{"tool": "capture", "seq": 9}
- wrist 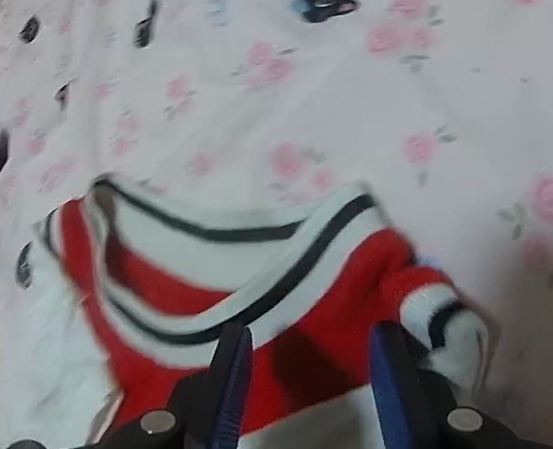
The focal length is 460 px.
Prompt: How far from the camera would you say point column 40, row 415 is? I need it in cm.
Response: 20.3

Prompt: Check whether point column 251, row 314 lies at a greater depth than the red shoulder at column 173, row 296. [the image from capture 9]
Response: No.

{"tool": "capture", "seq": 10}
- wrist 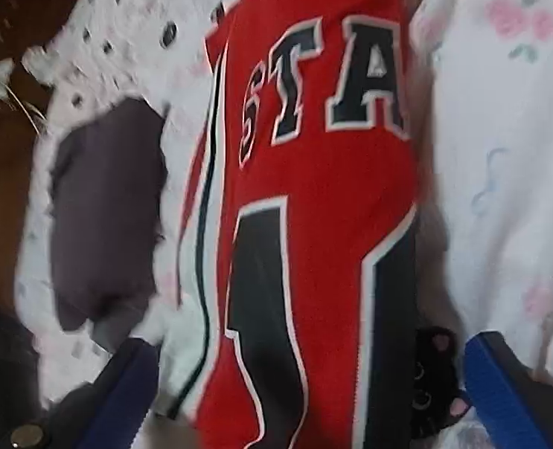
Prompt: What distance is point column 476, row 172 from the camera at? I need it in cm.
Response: 10.1

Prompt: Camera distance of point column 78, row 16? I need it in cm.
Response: 118.7

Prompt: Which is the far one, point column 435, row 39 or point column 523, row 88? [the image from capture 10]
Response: point column 435, row 39

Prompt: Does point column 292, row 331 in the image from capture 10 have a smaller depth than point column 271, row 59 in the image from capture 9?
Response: Yes.

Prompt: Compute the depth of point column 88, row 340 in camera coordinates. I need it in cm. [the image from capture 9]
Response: 19.8

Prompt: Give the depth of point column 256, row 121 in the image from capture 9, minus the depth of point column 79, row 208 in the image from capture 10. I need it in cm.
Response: -20.3

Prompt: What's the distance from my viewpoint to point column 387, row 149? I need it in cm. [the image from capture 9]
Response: 13.4

